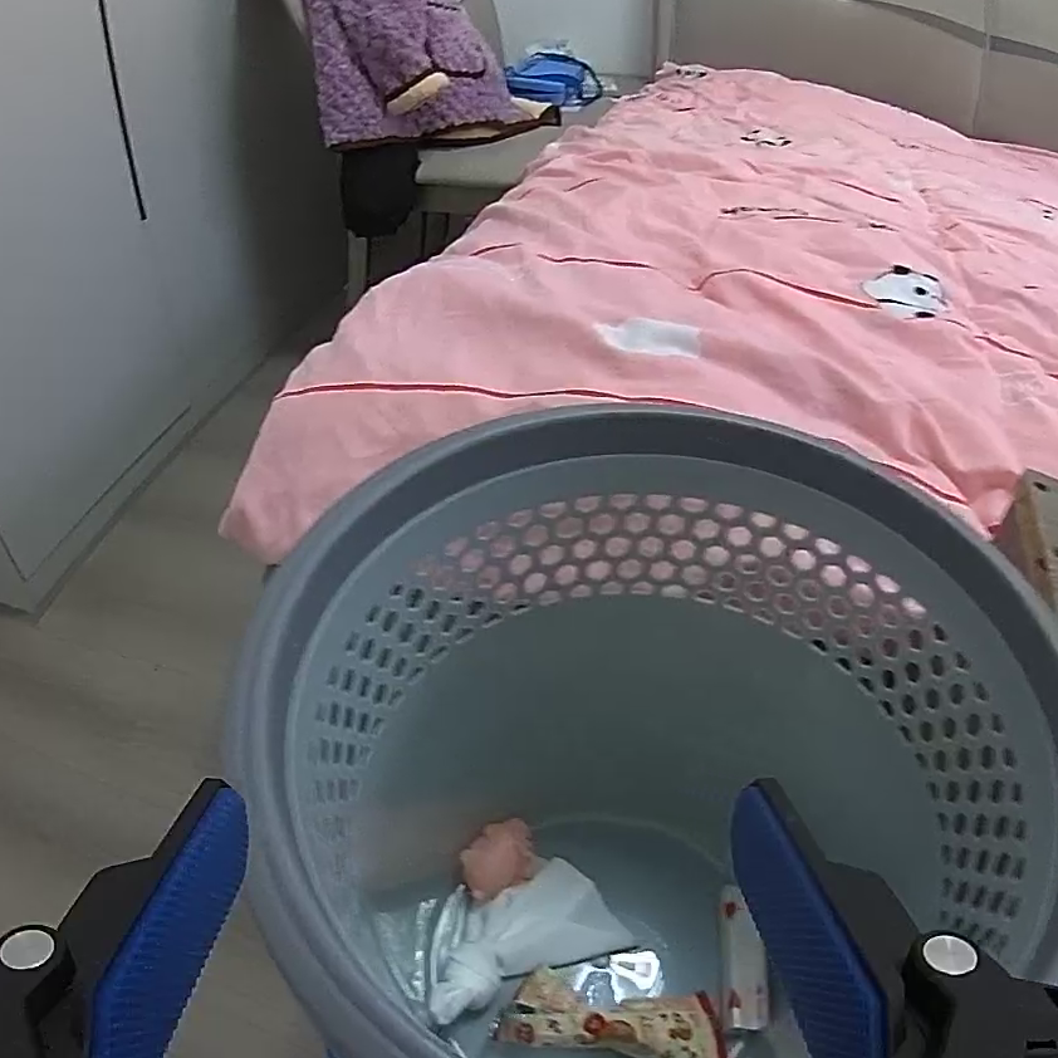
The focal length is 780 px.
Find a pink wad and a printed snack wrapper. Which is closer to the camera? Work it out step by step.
Pink wad: pixel (505, 857), depth: about 40.7 cm
Printed snack wrapper: pixel (612, 1030), depth: about 33.2 cm
Comparison: 33.2 < 40.7
Closer: printed snack wrapper
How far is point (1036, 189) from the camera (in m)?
1.13
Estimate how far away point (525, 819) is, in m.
0.42
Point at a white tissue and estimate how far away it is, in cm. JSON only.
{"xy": [549, 930], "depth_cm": 39.3}
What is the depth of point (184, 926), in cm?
8.8
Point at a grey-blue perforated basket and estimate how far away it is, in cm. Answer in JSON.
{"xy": [612, 434], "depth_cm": 28.6}
